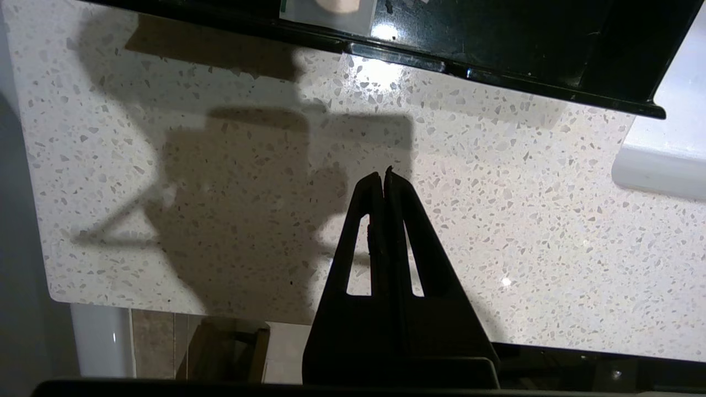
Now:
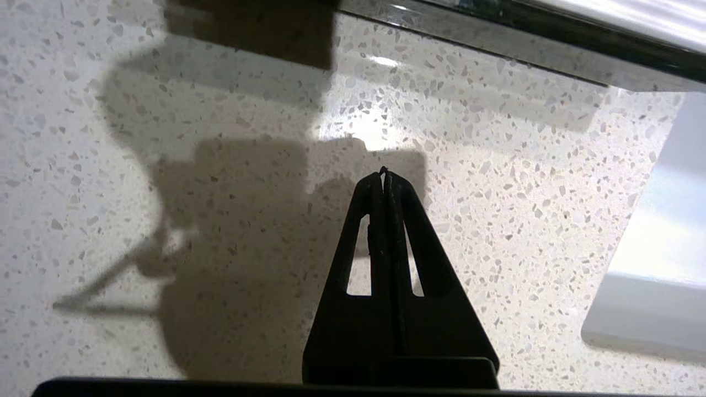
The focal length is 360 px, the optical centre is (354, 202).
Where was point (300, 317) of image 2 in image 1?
[326, 151]
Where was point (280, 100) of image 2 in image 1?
out of view
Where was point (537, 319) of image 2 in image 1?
[567, 154]
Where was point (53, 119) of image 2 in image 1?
out of view
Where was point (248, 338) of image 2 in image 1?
[275, 174]
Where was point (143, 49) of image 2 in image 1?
out of view
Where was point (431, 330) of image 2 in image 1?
on the gripper
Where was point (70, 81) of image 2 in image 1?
out of view
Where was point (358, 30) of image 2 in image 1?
out of view
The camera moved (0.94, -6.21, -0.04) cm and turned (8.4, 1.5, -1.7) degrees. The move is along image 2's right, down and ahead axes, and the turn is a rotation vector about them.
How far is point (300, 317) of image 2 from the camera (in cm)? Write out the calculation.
In image 1: (326, 151)
Lens distortion: small
Corrected for the turn = (326, 151) rotated by (-8.4, -1.5, 1.7) degrees = (318, 203)
Disparity in y = 203 − 317 = -114 px
Pixels from centre = 203 − 202 = 1 px
Depth = (focal length × move down − pixels from centre × move ahead) ÷ disparity = (360 × (-6.21) − 1 × (-0.04)) ÷ (-114) = (-2235.6 − (-0.04)) ÷ (-114) = -2235.56 ÷ (-114) = 19.6 cm
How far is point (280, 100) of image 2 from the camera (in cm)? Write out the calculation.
In image 1: out of view, so can't triangulate
Estimated depth ≈ 16.2 cm
